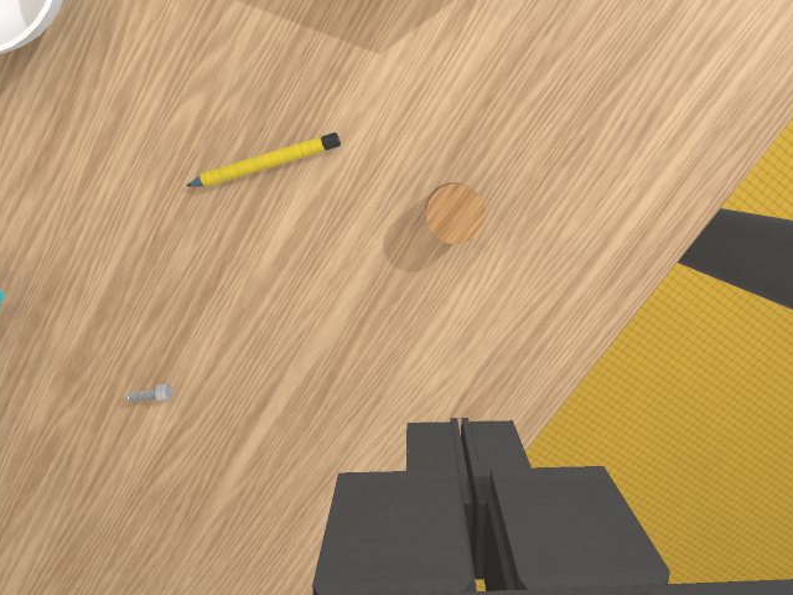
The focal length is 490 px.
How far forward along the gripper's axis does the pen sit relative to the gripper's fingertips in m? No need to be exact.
0.28 meters
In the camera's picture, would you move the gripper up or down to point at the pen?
up
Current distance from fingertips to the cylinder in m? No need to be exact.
0.26 meters
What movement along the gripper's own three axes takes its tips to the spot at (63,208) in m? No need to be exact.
left: 0.27 meters; up: 0.03 meters; forward: 0.29 meters
